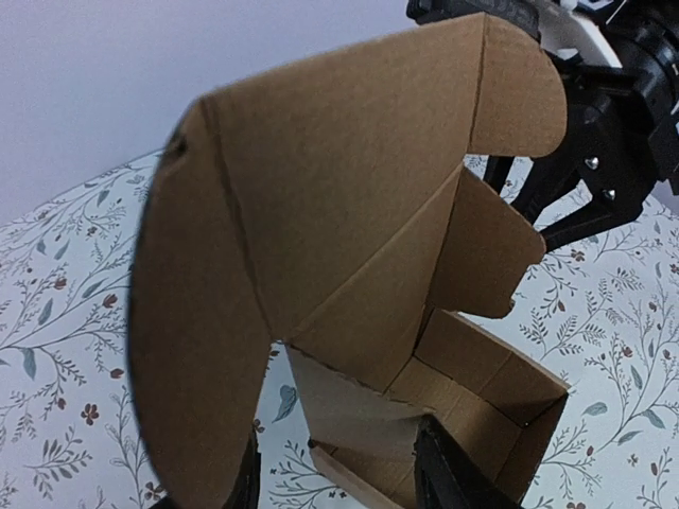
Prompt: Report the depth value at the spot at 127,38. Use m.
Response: About 0.33 m.

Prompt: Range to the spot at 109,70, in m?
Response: It's about 0.34 m away.

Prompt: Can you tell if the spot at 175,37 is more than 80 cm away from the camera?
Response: no

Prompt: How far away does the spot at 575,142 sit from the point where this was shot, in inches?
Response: About 5 in.

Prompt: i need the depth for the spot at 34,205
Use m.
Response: It's 0.37 m away.

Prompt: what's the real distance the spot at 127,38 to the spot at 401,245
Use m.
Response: roughly 0.43 m

